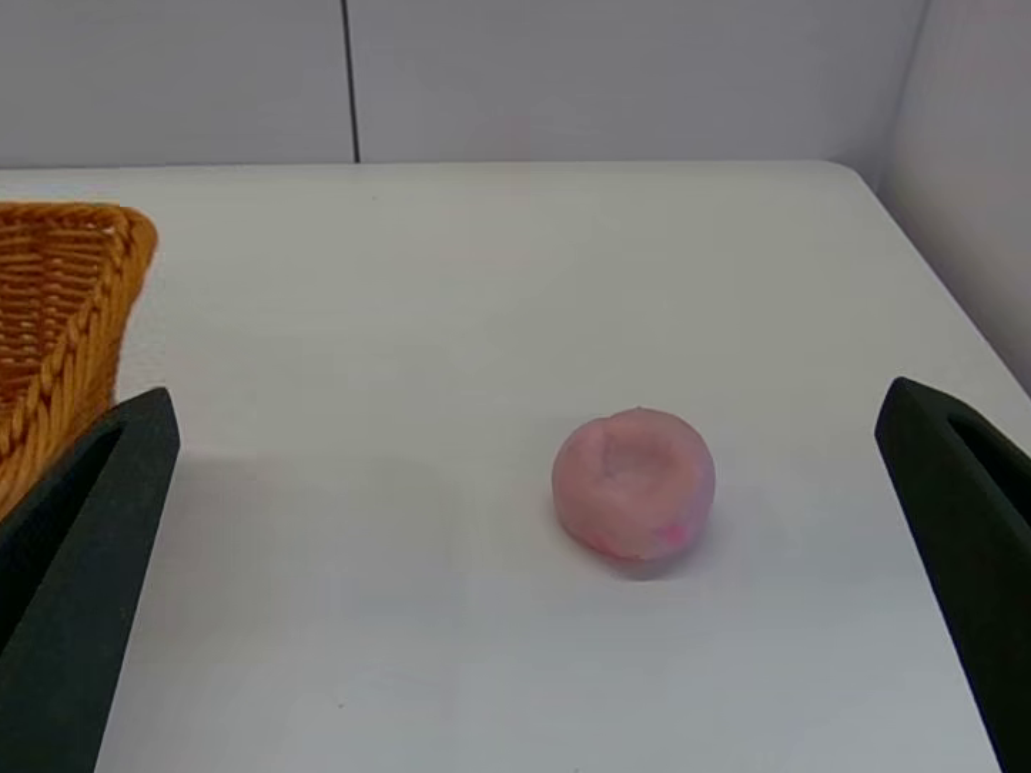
width of the pale pink rounded peach located at column 632, row 465 in scene - 5.9 cm
